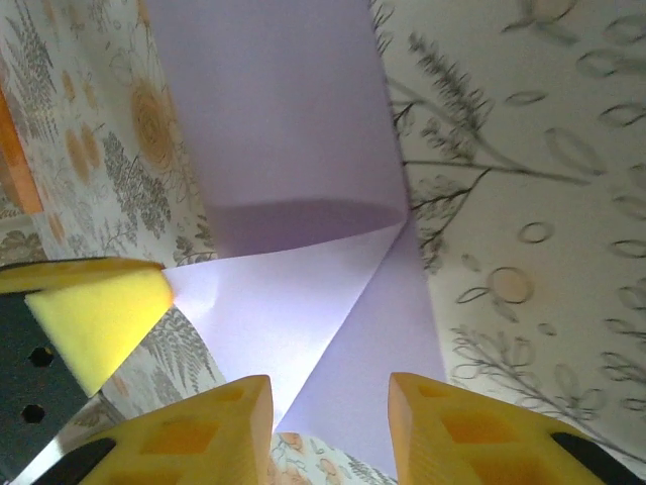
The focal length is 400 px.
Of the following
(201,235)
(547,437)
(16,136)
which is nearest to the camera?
(547,437)

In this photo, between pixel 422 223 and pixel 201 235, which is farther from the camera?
pixel 201 235

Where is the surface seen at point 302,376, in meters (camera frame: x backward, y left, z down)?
(-0.159, 0.010, 0.054)

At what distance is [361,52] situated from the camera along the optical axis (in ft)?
0.31

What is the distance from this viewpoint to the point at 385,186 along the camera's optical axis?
0.10 m

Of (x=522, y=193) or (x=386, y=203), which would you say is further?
(x=386, y=203)

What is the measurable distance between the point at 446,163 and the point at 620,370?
0.05 m

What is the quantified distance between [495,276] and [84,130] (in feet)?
0.91

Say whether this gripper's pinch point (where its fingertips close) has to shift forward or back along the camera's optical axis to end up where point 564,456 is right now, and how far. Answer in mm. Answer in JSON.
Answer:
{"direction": "back", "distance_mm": 36}

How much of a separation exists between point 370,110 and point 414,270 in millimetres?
42

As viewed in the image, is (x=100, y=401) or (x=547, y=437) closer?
(x=547, y=437)

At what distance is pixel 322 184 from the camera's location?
118 millimetres

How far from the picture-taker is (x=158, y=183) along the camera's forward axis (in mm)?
203

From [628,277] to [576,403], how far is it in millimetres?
32

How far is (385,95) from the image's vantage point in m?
0.09

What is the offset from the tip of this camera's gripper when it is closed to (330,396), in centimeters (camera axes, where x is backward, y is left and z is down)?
(-6.0, -0.1, 2.5)

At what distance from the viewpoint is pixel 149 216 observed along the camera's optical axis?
0.23m

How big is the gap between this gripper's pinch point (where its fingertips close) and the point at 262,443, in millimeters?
19

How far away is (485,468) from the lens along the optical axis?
0.06 m

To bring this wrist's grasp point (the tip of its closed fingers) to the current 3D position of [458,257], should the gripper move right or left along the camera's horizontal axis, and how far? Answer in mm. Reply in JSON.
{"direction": "right", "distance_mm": 30}

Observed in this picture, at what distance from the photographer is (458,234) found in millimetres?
92

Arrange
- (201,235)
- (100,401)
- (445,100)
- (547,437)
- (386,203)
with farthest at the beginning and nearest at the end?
1. (100,401)
2. (201,235)
3. (386,203)
4. (445,100)
5. (547,437)

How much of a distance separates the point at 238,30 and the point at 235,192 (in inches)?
2.23

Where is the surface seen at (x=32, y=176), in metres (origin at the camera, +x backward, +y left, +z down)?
(-0.448, 0.337, -0.076)

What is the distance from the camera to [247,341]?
157mm

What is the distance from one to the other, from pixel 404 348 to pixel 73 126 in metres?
0.28

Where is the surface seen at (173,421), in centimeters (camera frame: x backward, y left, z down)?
(-7.0, 2.7, 3.2)
